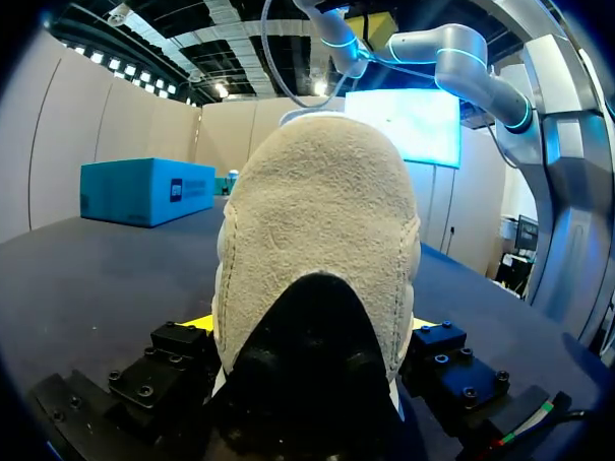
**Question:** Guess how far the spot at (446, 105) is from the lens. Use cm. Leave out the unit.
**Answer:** 119.5

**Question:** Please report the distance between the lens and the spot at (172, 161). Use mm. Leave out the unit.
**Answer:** 396

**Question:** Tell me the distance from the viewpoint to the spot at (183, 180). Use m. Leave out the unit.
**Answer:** 0.465

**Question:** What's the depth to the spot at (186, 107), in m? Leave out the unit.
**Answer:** 2.171

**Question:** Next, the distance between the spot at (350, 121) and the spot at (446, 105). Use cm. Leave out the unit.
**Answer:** 179.6

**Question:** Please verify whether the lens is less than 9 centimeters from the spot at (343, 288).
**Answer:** yep

